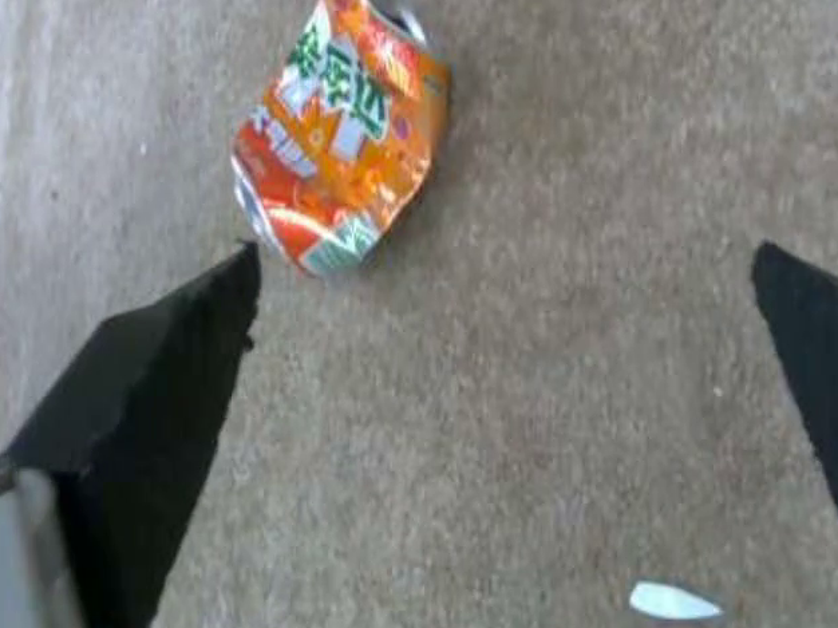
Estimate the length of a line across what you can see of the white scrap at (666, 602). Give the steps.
Actual size: about 3.0 cm
Opposite edges: (629, 595), (721, 613)
Size in the image = sqrt((721 - 629)^2 + (613 - 595)^2) = 94 px
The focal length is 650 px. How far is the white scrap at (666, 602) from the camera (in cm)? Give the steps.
Distance from the camera = focal length * actual size / size in the image = 650 * 3.0 / 94 = 20.7 cm
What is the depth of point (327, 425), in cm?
31.6
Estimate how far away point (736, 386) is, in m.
0.221
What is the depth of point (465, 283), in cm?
28.6
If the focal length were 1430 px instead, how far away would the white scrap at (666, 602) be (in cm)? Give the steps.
Distance from the camera = focal length * actual size / size in the image = 1430 * 3.0 / 94 = 45.6 cm
